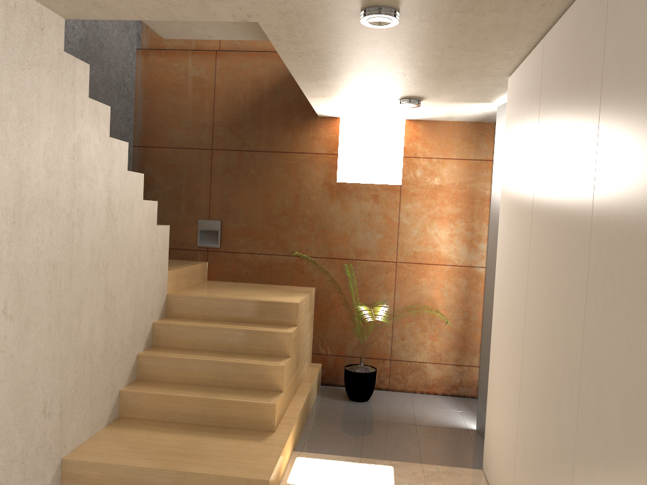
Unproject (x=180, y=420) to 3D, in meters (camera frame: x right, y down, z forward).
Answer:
(-0.93, 1.16, 3.65)

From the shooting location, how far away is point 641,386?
1500 millimetres

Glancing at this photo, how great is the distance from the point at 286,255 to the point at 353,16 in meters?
2.99

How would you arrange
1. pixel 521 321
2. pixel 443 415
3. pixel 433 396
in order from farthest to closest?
pixel 433 396, pixel 443 415, pixel 521 321

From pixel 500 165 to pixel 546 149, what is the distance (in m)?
1.63

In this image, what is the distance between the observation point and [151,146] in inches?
213

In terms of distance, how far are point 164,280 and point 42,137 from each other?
1821 millimetres

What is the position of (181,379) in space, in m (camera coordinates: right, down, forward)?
(-0.99, 0.96, 3.90)

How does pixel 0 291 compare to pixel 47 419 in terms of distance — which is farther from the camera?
pixel 47 419

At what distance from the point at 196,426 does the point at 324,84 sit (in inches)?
97.2

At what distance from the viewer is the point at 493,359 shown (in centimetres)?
344

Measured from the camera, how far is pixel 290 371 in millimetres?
4090

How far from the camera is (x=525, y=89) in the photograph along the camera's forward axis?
301cm

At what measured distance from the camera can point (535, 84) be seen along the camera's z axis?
281 centimetres

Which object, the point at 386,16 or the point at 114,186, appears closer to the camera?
the point at 386,16

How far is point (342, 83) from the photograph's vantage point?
388cm

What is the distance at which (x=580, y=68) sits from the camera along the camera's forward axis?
84.0 inches

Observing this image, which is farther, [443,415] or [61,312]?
[443,415]

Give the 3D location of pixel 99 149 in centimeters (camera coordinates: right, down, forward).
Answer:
(-130, -54, 326)

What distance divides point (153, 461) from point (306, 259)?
2294mm

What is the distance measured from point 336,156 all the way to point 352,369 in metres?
1.95

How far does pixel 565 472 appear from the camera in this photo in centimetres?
205

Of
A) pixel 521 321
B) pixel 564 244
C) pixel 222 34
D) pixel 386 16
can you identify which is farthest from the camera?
pixel 222 34
